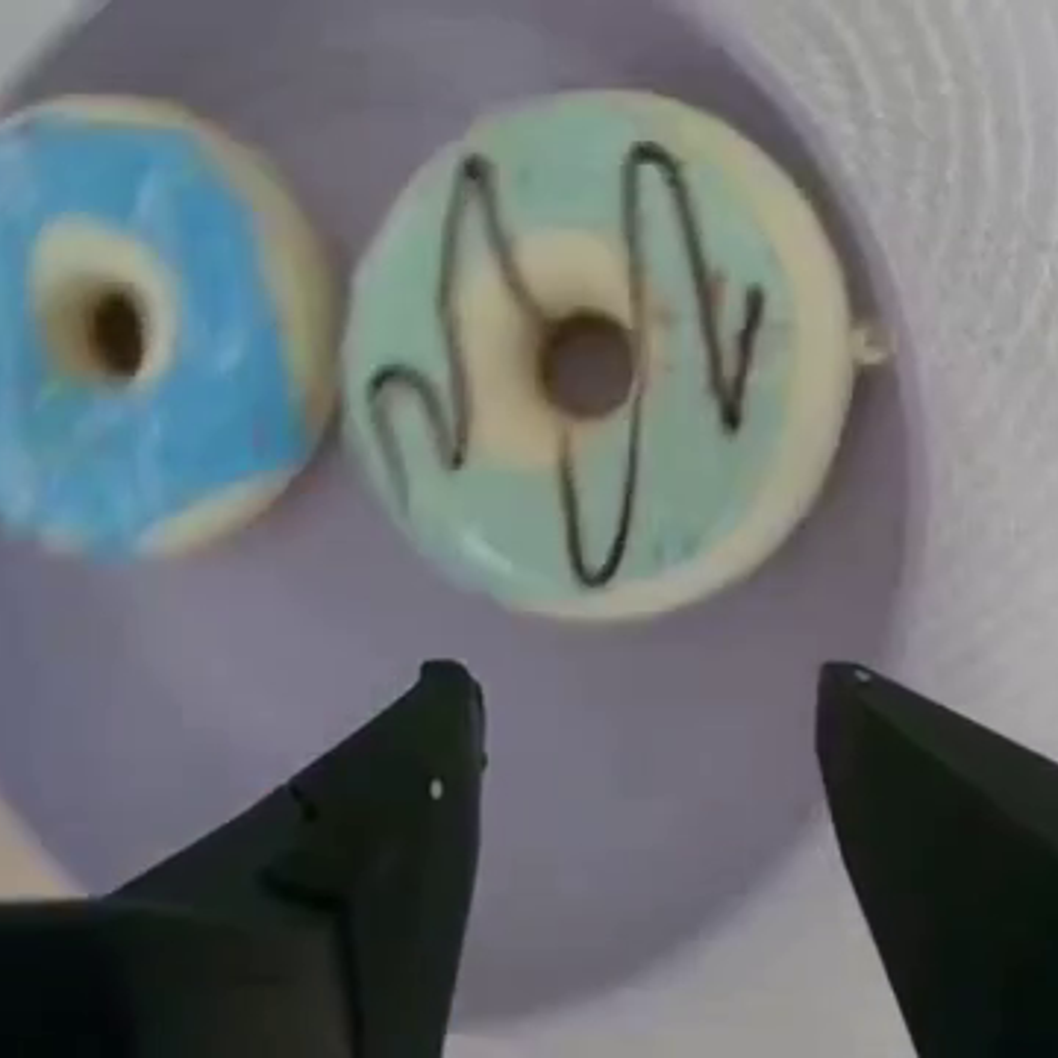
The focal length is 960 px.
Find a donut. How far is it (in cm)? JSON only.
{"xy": [110, 268], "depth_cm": 16.2}
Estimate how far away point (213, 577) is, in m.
0.198
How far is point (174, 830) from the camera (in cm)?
19.8
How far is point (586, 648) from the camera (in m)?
0.179
